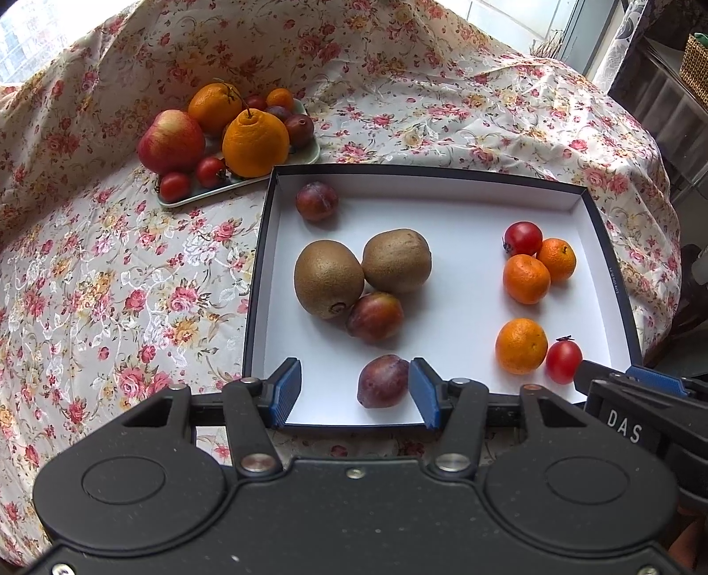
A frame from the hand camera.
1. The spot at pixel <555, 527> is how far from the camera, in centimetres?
Somewhere near 3.7 cm.
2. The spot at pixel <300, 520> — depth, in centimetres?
4.5 cm, roughly.
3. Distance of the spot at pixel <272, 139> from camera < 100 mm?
no
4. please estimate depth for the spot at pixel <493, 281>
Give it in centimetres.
Depth: 27.7 cm.
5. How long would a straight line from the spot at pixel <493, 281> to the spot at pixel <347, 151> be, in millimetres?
Estimated: 204 mm.
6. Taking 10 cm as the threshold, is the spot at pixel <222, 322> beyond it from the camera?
yes
